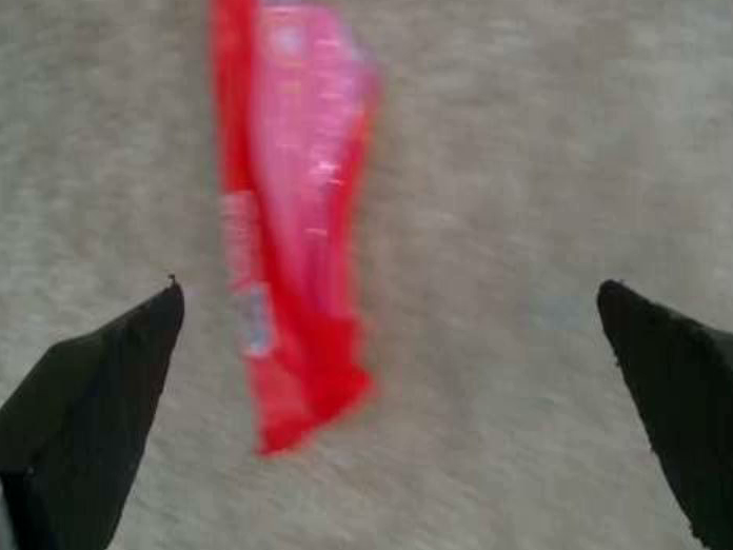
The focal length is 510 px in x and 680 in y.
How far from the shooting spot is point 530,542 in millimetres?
173

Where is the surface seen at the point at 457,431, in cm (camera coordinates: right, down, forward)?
(3.2, 4.1, 17.8)

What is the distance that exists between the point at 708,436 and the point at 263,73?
0.17 meters

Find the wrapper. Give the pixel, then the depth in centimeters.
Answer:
(289, 220), 19.0 centimeters

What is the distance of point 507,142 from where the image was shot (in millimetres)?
184

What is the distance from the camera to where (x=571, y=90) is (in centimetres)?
18.5

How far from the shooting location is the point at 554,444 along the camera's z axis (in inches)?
6.71

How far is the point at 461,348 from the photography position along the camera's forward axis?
178 millimetres

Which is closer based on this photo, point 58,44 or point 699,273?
point 699,273

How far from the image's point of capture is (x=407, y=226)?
0.19 m

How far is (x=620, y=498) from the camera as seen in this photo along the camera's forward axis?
167 millimetres

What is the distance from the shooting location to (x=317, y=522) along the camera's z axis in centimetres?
18.3

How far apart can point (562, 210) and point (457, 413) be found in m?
0.06

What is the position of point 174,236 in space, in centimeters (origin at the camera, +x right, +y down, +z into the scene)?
(-7.8, -1.2, 20.4)

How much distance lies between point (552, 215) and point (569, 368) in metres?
0.04

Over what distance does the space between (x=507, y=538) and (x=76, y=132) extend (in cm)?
20.8

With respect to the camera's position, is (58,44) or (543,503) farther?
(58,44)
